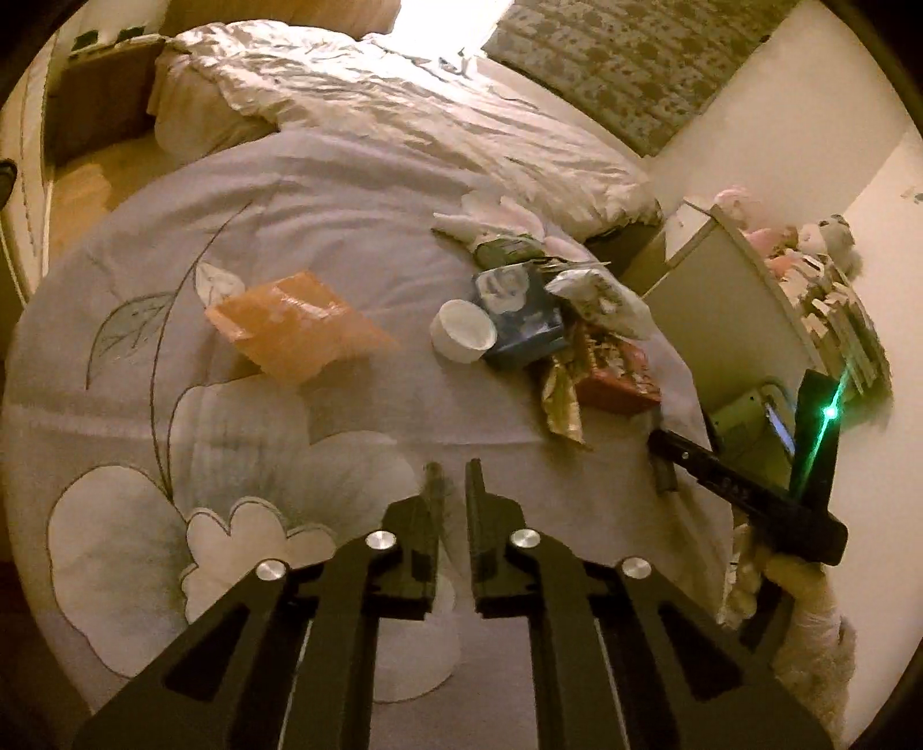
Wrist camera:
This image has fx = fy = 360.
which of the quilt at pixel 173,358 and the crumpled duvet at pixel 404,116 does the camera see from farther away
The crumpled duvet is farther.
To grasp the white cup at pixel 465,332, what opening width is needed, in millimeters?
Best guess: 35 mm.
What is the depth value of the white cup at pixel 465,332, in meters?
0.196 m or so.
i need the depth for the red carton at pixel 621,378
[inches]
It's 8.7 in away.
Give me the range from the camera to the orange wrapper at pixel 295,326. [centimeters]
Approximately 13.6 cm.
